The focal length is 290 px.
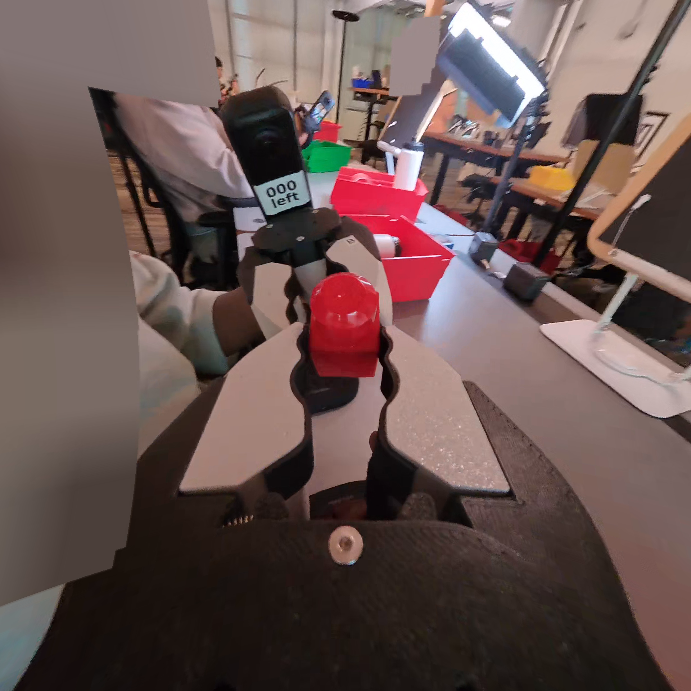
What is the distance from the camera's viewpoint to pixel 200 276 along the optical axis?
3.669ft

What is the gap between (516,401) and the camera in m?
0.42

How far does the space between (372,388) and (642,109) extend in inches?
76.20

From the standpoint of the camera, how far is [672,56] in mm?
3223

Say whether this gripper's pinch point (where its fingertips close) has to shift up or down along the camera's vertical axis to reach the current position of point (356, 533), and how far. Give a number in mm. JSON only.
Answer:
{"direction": "down", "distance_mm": 42}

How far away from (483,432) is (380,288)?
11.8cm

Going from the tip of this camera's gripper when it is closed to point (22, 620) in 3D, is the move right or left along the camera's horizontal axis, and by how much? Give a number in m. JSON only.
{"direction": "left", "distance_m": 0.169}

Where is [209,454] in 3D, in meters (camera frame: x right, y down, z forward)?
(-0.033, 0.026, 0.070)

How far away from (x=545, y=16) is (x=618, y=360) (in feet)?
21.43

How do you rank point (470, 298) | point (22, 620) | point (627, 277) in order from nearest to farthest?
point (22, 620) → point (627, 277) → point (470, 298)

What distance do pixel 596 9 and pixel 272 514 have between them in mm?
6764

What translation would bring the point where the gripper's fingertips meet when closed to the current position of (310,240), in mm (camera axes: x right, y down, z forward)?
(-26, -71, 73)

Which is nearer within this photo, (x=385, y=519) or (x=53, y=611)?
(x=53, y=611)

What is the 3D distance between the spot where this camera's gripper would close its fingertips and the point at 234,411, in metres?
0.08

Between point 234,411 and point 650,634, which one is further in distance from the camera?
point 650,634

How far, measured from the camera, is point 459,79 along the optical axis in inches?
28.98

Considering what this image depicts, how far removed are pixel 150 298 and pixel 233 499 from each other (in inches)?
14.08

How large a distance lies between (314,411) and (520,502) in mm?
306

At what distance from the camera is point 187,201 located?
92.2 cm

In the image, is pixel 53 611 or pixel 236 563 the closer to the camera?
pixel 236 563

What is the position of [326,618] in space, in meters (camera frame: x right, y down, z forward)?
(-0.003, 0.039, 0.042)

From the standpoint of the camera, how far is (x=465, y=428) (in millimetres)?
77

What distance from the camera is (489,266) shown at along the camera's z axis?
2.571 feet

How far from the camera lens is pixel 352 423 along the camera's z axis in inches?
13.94

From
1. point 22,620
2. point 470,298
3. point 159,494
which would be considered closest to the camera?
point 159,494

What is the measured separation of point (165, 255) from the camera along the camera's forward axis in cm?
154.6

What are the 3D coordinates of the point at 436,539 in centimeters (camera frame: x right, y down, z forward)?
(1.6, 3.4, 5.1)
